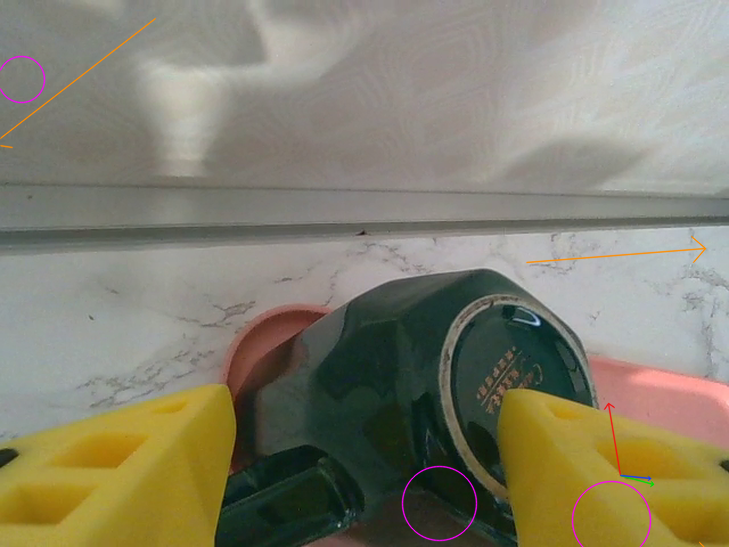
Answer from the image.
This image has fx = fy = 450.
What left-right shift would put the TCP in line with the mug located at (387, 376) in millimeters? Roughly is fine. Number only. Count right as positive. 4
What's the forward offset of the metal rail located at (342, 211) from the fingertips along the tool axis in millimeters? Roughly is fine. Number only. 168
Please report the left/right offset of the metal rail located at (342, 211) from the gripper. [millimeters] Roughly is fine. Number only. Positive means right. -16
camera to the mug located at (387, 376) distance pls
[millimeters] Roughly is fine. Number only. 95
